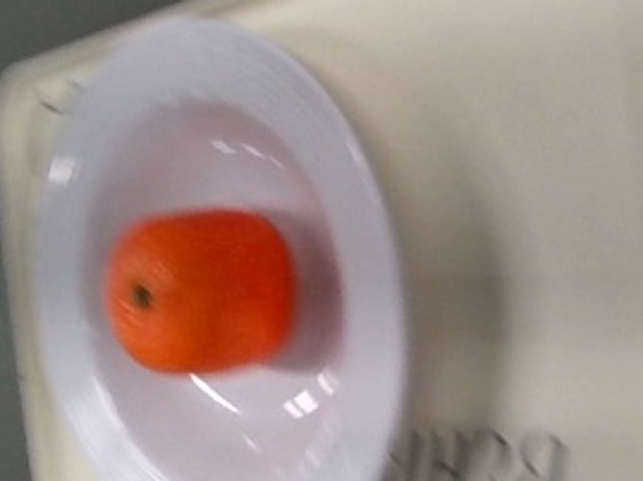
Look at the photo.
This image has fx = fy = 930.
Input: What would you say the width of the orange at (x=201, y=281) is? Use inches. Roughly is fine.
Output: around 3 inches
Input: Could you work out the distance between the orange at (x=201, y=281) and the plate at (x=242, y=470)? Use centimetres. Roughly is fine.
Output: around 11 centimetres
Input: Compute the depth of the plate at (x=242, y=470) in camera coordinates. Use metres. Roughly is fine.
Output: around 0.41 metres
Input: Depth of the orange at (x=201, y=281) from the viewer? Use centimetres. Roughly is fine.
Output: around 34 centimetres
